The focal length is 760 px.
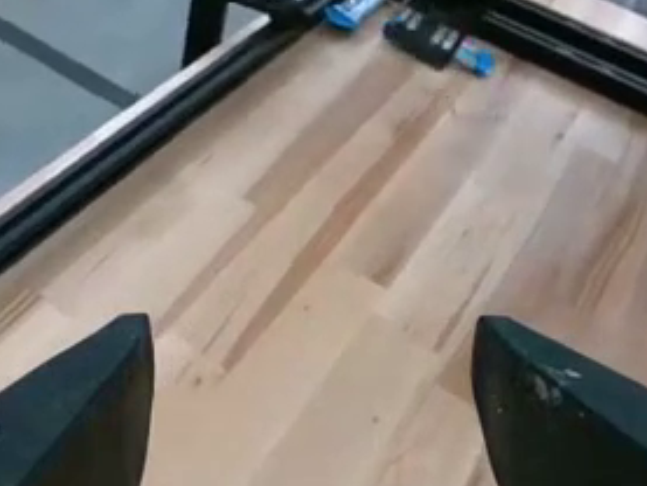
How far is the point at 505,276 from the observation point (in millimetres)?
513

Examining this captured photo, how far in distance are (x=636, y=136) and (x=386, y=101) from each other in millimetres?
218

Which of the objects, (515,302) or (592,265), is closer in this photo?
(515,302)

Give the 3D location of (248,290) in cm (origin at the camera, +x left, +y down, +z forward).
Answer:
(4.6, 2.9, 45.6)

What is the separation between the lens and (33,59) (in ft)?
6.345

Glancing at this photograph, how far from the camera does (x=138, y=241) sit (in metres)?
0.461

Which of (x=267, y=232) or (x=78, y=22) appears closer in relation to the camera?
(x=267, y=232)

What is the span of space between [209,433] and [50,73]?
1.745 m

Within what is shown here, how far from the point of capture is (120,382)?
83 millimetres

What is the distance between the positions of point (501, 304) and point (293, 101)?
0.223 meters

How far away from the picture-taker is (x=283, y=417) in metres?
0.404

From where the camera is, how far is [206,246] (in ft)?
1.545

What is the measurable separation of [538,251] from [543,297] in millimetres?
42

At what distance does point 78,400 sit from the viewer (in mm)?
74

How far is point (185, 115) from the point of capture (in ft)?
1.775

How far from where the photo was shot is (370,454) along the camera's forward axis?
402 mm

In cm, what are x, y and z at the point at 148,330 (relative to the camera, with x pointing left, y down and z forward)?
(2.4, 1.2, 10.0)

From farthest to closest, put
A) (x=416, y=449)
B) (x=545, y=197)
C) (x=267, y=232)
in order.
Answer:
(x=545, y=197) > (x=267, y=232) > (x=416, y=449)

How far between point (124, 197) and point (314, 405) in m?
0.184

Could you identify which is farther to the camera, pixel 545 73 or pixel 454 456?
pixel 545 73

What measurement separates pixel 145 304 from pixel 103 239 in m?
0.056

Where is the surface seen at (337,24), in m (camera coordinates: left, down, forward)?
(-0.011, -0.194, 0.670)

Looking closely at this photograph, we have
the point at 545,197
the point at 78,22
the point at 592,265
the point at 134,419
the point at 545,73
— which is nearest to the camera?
the point at 134,419
